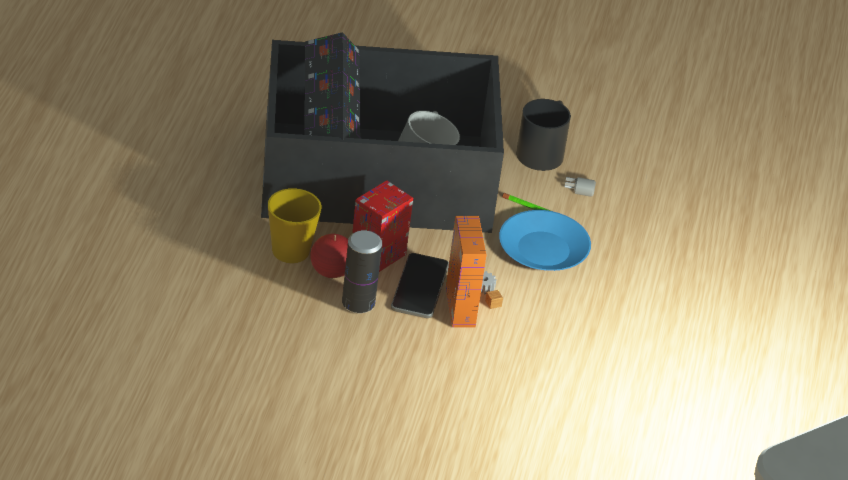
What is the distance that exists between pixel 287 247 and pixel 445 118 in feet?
1.203

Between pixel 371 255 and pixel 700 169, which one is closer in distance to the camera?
pixel 371 255

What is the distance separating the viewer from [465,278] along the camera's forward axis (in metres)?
3.927

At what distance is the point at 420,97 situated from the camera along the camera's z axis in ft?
14.125

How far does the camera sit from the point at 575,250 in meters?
4.151

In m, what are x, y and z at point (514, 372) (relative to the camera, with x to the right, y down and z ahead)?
(0.140, 0.205, 3.931)

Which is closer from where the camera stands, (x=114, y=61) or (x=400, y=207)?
(x=400, y=207)

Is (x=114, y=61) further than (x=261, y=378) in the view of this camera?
Yes

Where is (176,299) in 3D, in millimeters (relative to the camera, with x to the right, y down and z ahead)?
(-388, 93, 3981)

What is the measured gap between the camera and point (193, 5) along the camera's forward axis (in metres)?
4.575

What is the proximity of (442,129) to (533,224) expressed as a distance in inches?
8.62

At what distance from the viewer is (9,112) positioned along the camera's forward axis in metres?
4.292

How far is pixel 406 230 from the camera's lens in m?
4.074

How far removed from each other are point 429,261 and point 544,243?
20.3 cm

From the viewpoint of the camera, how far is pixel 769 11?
4.738 metres

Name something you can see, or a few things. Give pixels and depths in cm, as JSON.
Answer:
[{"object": "plug", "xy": [581, 186], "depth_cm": 425.8}, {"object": "plate", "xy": [545, 240], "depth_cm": 417.0}]

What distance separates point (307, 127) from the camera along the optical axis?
409.0 centimetres

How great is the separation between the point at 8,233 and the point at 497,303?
79.0cm
